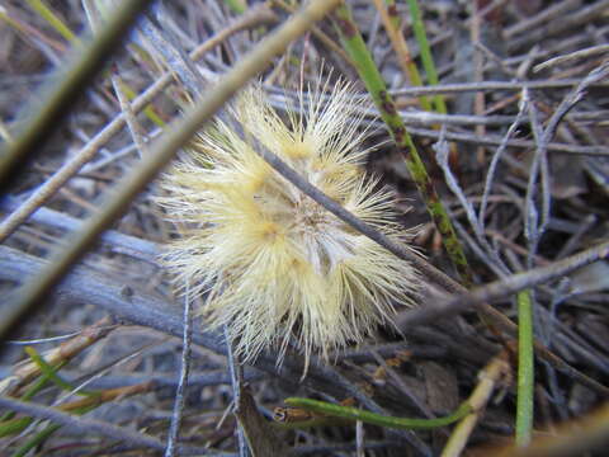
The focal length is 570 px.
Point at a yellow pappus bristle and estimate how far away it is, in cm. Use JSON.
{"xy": [284, 227], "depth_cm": 8.2}
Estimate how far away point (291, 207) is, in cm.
8.4
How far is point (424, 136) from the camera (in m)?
0.107
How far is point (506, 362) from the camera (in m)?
0.091
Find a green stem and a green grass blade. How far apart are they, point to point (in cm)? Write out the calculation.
Green stem: pixel (401, 136), depth ≈ 7.4 cm
Green grass blade: pixel (377, 417), depth ≈ 7.3 cm
Gap in the image plane ≈ 3.6 cm
Depth gap = 7.4 - 7.3 = 0.1 cm
Distance = √(gap in the image plane² + depth gap²) = √(3.6² + 0.1²) = 3.6 cm
